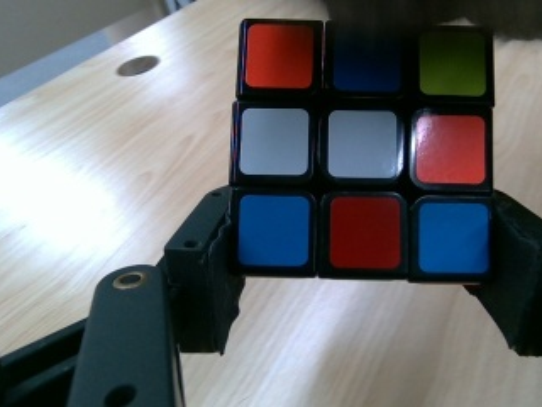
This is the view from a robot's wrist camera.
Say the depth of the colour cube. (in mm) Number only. 85
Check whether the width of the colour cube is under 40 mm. No
